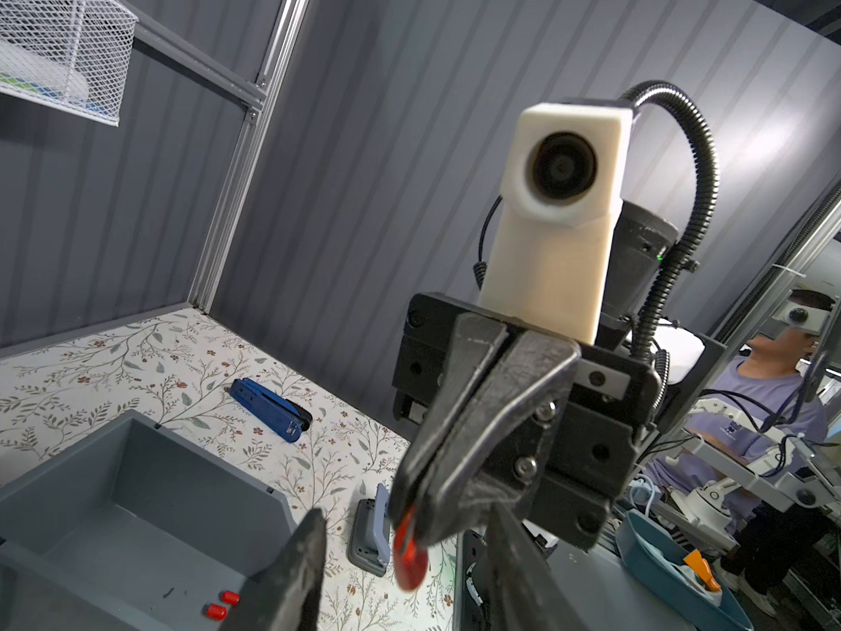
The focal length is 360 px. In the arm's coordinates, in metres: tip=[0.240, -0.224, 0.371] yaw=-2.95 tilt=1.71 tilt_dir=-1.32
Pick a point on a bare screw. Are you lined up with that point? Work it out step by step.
Bare screw: at (526, 466)
Going straight down, the gripper lands at: (400, 523)
Error right in the picture ≈ 0.045 m
Error up in the picture ≈ 0.032 m
Picture right, in the arm's axes = (cos(yaw), sin(yaw)) = (cos(-2.95), sin(-2.95)) = (-0.982, -0.190)
Picture up, in the arm's axes = (-sin(yaw), cos(yaw)) = (0.190, -0.982)
Move = error right × picture right + error up × picture up = 0.045 × (-0.982, -0.190) + 0.032 × (0.190, -0.982) = (-0.038, -0.040) m
New position = tip + move = (0.240, -0.224) + (-0.038, -0.040) = (0.202, -0.264) m
Length of the move = √((-0.038)² + (-0.040)²) = 0.055 m
Lined up (within 0.02 m)? 0.055 ≥ 0.02, so no
